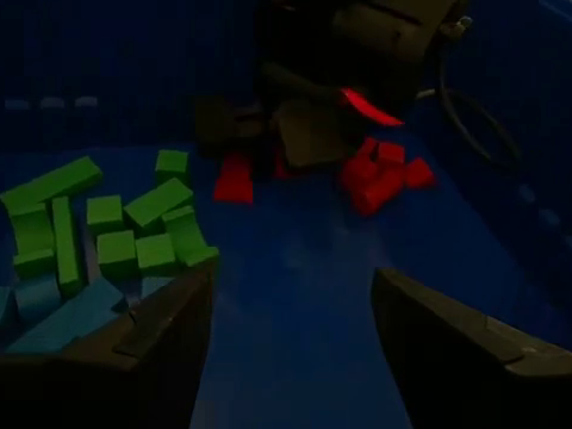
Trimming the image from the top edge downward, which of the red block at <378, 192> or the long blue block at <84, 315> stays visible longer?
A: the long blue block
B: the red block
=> A: the long blue block
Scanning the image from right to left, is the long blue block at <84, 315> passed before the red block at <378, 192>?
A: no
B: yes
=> A: no
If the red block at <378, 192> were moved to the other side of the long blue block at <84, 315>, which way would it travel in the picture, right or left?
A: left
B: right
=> A: left
